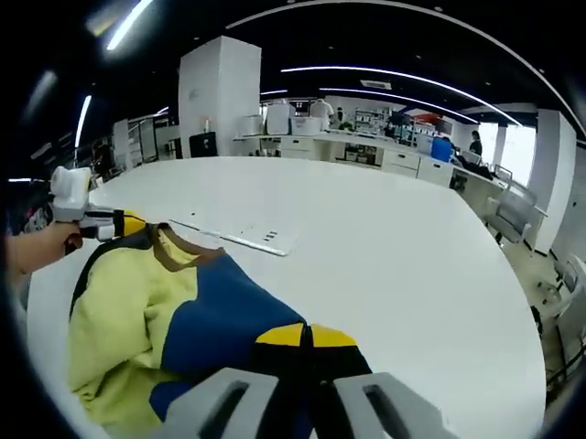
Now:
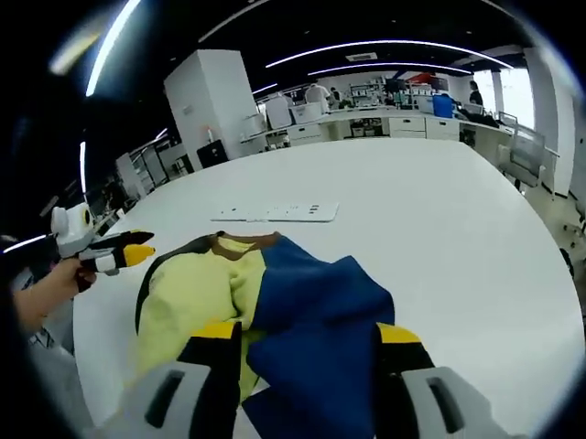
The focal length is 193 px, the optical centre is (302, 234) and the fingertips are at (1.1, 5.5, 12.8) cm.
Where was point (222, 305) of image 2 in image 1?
[136, 334]
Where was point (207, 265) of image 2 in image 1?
[132, 276]
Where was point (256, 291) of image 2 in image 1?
[165, 329]
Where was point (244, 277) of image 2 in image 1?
[159, 309]
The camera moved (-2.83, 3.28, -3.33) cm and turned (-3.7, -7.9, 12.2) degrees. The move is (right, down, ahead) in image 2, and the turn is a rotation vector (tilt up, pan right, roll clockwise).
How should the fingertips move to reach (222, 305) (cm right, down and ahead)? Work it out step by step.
Match in image 1: (136, 334)
Lens distortion: too large to triangulate
Depth ≈ 15.5 cm
Right of the camera ≈ -7.3 cm
Down from the camera ≈ 6.4 cm
From the fingertips = (right, down, depth) - fingertips = (-7.3, 6.4, 15.5) - (1.1, 5.5, 12.8) = (-8.4, 0.9, 2.7) cm
Would the fingertips close on that exact spot? no
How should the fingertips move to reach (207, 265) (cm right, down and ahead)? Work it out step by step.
Match in image 1: (132, 276)
Lens distortion: too large to triangulate
Depth ≈ 18.8 cm
Right of the camera ≈ -10.3 cm
Down from the camera ≈ 3.3 cm
From the fingertips = (right, down, depth) - fingertips = (-10.3, 3.3, 18.8) - (1.1, 5.5, 12.8) = (-11.4, -2.2, 6.0) cm
Would the fingertips close on that exact spot? no
